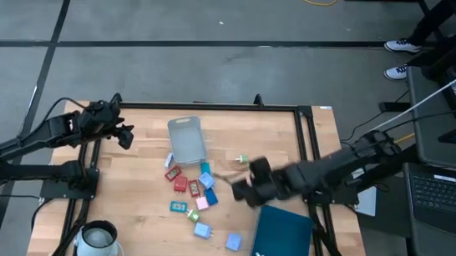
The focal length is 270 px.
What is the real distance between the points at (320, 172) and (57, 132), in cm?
66.6
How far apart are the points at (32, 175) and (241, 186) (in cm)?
63.6
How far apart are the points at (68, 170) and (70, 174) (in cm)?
2.0
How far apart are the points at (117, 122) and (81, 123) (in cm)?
20.1
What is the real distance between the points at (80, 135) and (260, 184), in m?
0.490
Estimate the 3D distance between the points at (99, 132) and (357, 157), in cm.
68.4
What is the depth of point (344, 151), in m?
0.653
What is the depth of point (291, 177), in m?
0.660
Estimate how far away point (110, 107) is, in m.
0.781
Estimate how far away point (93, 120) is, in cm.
69.1
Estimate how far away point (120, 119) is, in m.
0.902
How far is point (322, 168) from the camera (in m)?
0.655
